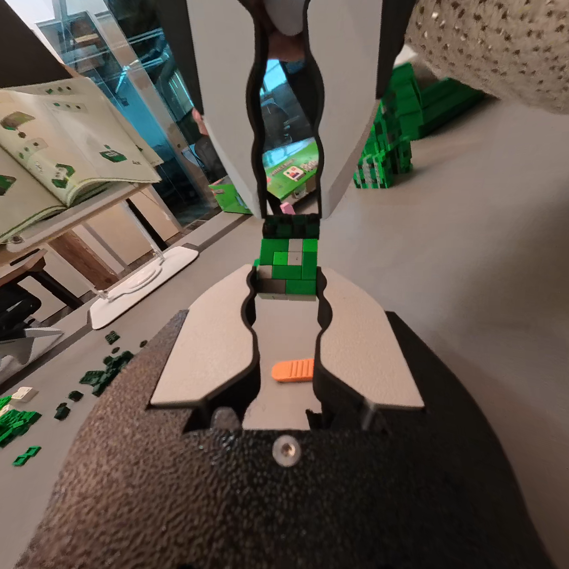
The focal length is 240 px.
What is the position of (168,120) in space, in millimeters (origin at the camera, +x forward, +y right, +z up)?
(3394, -1649, 2336)

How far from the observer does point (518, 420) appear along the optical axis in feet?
0.385

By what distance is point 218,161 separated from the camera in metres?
3.233

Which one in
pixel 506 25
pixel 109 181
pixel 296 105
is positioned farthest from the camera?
pixel 296 105

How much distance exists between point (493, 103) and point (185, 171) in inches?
157.74

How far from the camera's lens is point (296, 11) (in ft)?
0.355

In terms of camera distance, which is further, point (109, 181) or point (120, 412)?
point (109, 181)

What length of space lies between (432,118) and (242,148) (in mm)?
514

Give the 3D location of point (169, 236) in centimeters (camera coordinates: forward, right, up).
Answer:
(369.0, -178.4, 74.4)

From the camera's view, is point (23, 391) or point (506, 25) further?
point (23, 391)

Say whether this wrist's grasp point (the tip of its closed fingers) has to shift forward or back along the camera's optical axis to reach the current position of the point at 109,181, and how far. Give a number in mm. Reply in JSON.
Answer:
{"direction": "forward", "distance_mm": 267}

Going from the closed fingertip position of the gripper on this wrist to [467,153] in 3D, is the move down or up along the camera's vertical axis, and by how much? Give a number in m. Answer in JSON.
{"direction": "up", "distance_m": 0.184}

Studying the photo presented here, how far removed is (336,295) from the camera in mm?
102

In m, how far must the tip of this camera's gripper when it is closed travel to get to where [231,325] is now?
0.066

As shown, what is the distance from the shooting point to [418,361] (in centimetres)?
7.4

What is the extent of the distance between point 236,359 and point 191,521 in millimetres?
37

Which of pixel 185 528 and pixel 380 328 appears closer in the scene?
pixel 185 528

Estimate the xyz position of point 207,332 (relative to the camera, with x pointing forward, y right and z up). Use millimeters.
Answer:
(83, -27, -17)

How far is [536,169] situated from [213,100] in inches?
13.52

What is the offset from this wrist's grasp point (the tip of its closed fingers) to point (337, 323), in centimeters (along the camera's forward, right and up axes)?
(-5.6, 1.9, -2.3)

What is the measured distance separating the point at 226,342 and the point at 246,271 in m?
0.046

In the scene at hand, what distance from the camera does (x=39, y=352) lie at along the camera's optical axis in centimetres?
43.8

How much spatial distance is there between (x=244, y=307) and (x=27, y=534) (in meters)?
0.257

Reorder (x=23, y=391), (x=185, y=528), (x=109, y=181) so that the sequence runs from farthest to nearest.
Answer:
(x=109, y=181)
(x=23, y=391)
(x=185, y=528)

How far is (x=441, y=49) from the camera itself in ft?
0.521

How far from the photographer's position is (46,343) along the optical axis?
1.504 ft

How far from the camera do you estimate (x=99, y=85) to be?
329.8 cm
